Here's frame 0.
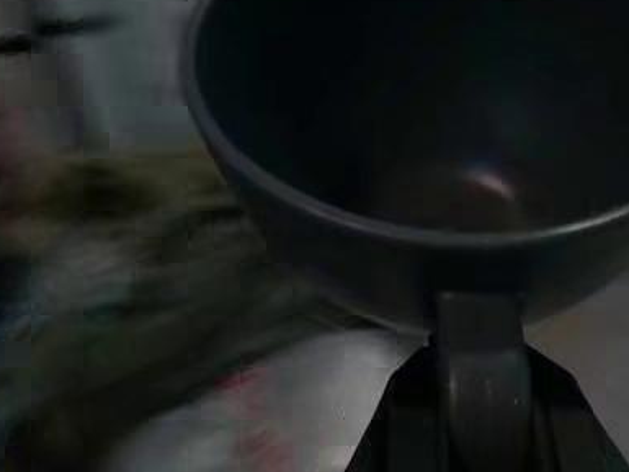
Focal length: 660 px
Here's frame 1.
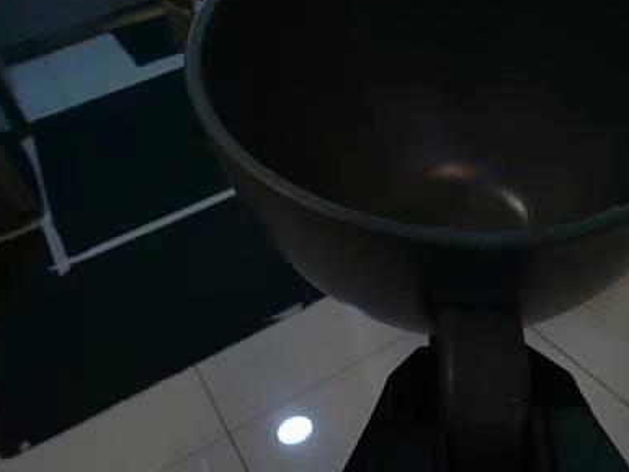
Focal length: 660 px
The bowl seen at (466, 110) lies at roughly 160 millimetres from the camera.
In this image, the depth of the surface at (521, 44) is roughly 147 millimetres.
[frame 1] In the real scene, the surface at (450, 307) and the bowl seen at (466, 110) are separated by 83 millimetres, point to point.
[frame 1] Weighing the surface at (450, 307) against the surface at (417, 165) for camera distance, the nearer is the surface at (450, 307).
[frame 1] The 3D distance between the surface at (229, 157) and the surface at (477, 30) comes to 80 millimetres.
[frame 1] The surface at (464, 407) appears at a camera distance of 76 millimetres.
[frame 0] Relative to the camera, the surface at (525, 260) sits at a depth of 93 millimetres.
